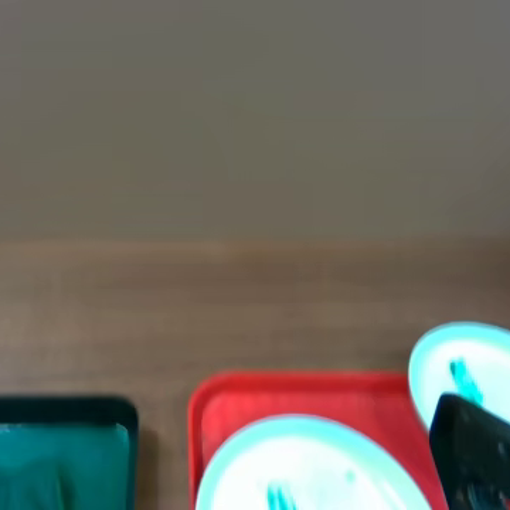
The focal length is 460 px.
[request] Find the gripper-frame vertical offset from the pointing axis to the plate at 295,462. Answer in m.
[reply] The TCP, moving up or down in the gripper frame to center on the plate at 295,462, needs to go 0.261m down.
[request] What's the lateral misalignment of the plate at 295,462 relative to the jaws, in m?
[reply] The lateral offset of the plate at 295,462 from the gripper fingertips is 0.079m to the right.
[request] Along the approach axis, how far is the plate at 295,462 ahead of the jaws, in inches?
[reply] Only counting the approach direction, the plate at 295,462 is forward of the fingertip plane by 8.1in.
